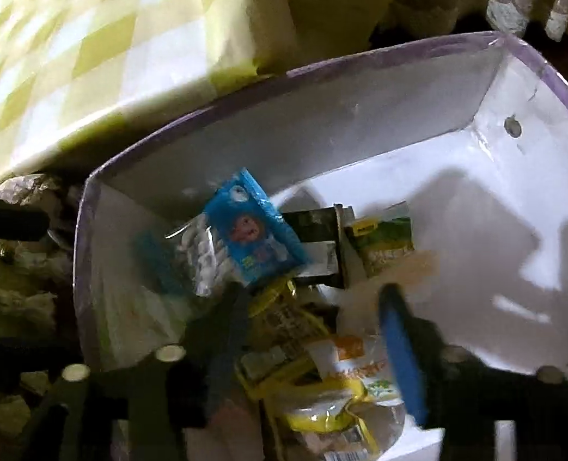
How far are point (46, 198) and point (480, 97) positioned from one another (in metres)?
0.33

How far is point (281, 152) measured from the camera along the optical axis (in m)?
0.24

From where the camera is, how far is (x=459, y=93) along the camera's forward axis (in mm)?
211

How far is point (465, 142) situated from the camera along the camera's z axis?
258 mm

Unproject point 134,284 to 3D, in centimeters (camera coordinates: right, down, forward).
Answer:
(-10.5, 3.9, 21.7)

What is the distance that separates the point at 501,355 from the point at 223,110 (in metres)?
0.26

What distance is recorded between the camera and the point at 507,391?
6.2 cm

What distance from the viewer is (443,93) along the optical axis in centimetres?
20.8

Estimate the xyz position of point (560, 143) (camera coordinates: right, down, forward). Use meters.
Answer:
(0.185, -0.056, 0.163)

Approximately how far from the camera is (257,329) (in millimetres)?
229

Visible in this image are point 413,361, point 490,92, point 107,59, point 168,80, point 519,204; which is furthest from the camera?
point 519,204

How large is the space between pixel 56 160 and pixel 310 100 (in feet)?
0.58

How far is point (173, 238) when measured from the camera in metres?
0.23

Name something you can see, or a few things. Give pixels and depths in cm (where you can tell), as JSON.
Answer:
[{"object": "blurred pale packet", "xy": [410, 270]}, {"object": "blue packet", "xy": [250, 237], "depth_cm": 22.5}]

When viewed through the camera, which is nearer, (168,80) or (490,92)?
(168,80)

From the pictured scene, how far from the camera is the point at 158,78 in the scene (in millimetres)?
167

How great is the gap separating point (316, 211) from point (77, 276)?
177 millimetres

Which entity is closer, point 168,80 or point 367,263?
point 168,80
